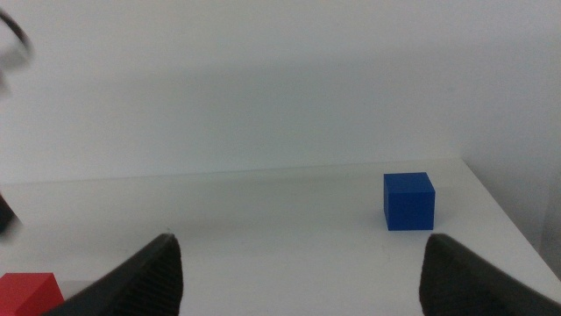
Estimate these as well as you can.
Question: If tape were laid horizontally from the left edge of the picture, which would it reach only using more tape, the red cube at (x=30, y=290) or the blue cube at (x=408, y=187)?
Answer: the blue cube

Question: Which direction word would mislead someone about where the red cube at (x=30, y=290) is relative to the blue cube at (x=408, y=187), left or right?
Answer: right

